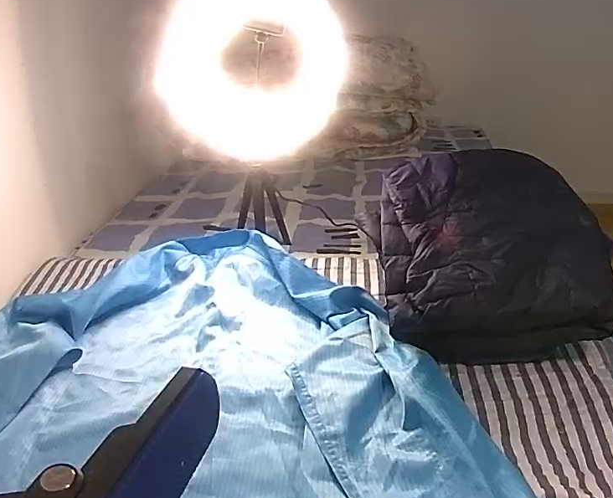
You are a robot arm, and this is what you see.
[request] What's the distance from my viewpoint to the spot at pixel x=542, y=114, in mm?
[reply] 1683
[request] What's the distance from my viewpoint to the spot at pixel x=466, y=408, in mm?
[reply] 466
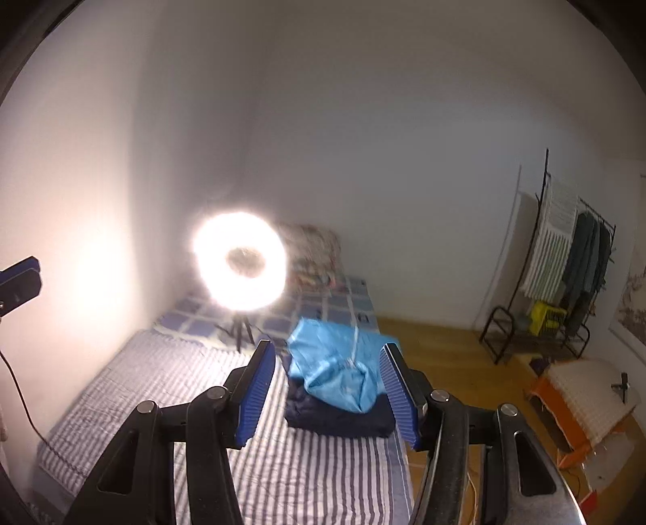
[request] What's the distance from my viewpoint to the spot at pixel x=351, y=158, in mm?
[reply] 1634
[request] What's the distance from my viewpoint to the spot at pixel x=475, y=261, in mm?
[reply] 1807
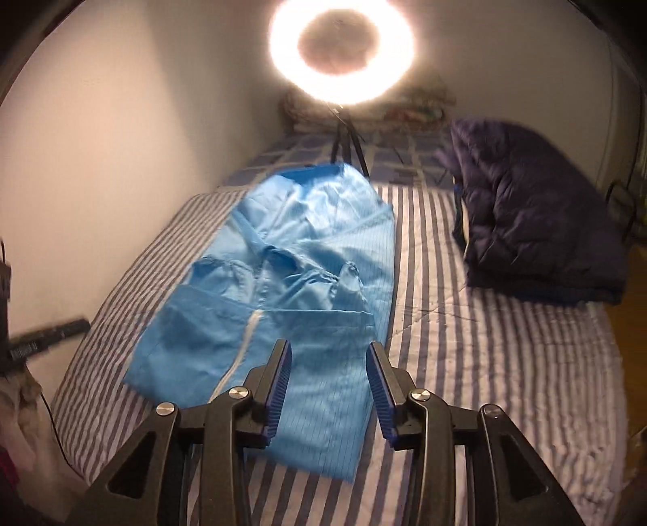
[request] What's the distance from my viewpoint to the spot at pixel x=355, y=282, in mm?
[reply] 295
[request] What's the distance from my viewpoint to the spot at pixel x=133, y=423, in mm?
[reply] 209
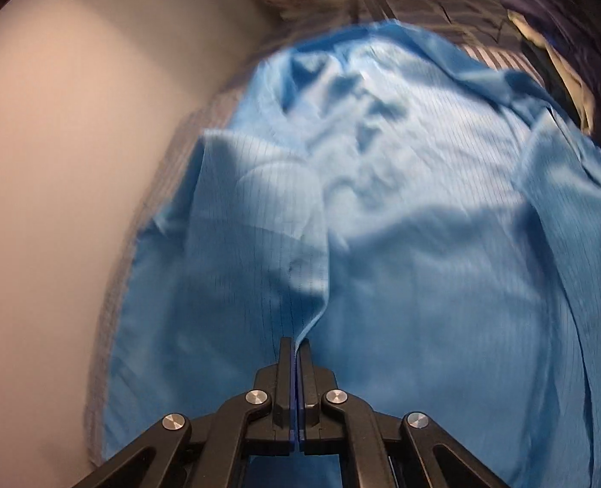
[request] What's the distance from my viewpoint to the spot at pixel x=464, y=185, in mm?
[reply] 193
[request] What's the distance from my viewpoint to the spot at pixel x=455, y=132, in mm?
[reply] 219
